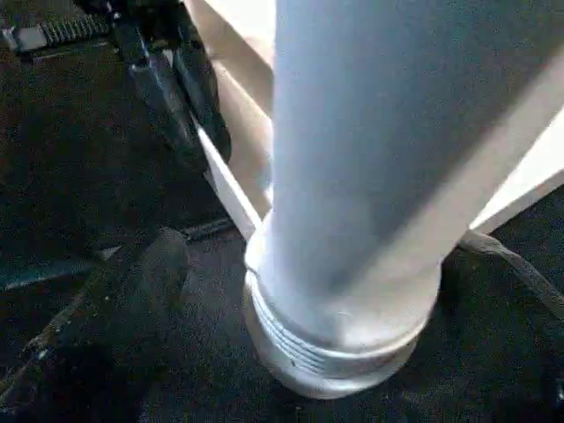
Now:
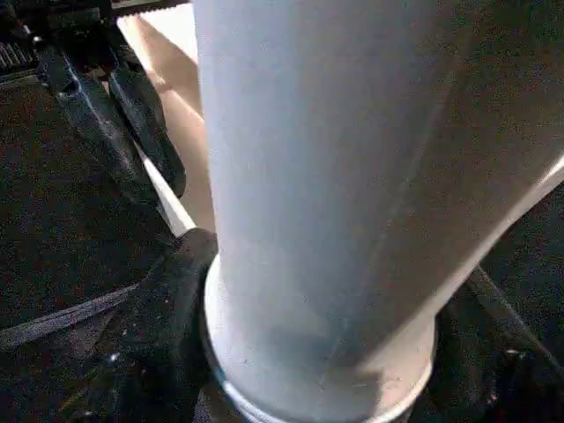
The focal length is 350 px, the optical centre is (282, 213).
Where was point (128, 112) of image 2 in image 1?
[188, 86]
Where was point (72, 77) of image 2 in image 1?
[145, 54]
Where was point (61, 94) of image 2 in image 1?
[133, 67]
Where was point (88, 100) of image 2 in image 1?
[156, 75]
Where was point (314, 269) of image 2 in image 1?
[323, 234]
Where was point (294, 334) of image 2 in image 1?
[307, 280]
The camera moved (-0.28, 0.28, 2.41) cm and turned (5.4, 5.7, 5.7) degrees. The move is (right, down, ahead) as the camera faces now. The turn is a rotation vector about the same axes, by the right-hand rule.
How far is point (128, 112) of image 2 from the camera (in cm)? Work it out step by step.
Same point in image 1: (188, 86)
Lens distortion: small
With the camera's turn undone = (188, 86) rotated by (-5.4, -5.7, -5.7) degrees = (142, 130)
Disparity in y = 130 - 112 = 18 px
Pixels from centre = 130 - 213 = -83 px
Depth = (focal length * move down - pixels from centre * move ahead) / disparity = (350 * 0.28 - (-83) * 2.41) / 18 = (98 - (-200.03)) / 18 = 298.03 / 18 = 16.6 cm
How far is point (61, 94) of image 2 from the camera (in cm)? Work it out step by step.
Same point in image 1: (133, 67)
Lens distortion: small
With the camera's turn undone = (133, 67) rotated by (-5.4, -5.7, -5.7) degrees = (83, 115)
Disparity in x = 83 - 61 = 22 px
Pixels from centre = 83 - 282 = -199 px
Depth = (focal length * move right - pixels from centre * move ahead) / disparity = (350 * (-0.28) - (-199) * 2.41) / 22 = (-98 - (-479.59)) / 22 = 381.59 / 22 = 17.3 cm
